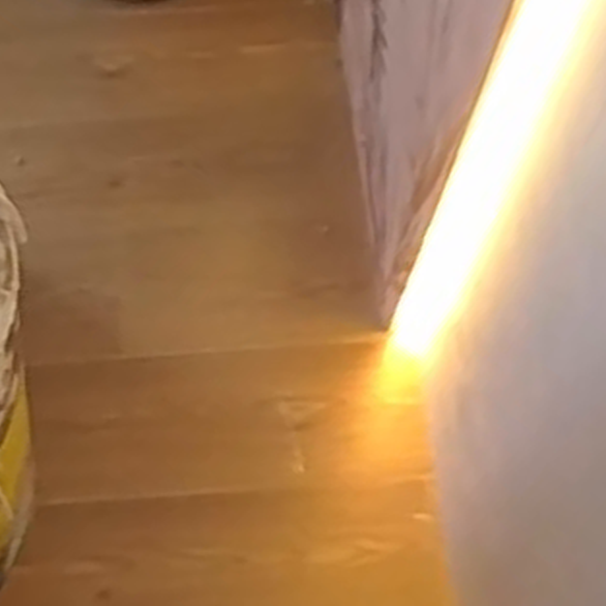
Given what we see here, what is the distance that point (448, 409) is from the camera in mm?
1482

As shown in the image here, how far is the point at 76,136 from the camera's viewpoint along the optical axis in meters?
1.724

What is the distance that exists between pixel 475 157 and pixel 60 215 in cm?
69.7

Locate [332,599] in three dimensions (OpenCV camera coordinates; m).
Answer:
(0.036, 0.387, 1.491)

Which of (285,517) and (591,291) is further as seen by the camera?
(285,517)

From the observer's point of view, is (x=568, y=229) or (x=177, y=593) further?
(x=177, y=593)

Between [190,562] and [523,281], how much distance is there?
0.593 m

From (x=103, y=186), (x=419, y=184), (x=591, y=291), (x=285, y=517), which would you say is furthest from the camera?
(x=103, y=186)

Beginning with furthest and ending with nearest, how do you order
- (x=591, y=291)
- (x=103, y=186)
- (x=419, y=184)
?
(x=103, y=186)
(x=419, y=184)
(x=591, y=291)

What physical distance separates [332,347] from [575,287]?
0.656 meters

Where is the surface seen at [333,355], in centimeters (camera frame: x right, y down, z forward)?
(4.3, 7.5, 164.0)

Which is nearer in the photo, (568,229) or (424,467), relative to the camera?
(568,229)

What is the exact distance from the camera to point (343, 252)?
5.448 feet

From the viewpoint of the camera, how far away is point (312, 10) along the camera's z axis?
1.887 meters

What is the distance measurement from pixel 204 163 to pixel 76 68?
0.281 metres

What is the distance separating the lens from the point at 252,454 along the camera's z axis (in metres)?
1.556

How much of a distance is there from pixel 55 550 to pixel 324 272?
0.553 m

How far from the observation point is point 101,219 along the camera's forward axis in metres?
1.656

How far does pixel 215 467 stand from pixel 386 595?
0.279 metres

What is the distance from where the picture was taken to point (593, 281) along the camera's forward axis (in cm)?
97.5

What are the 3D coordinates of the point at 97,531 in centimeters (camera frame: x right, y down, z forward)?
(-26.9, 29.9, 145.8)

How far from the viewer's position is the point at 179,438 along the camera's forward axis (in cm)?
154.2

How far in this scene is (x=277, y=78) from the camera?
71.87 inches
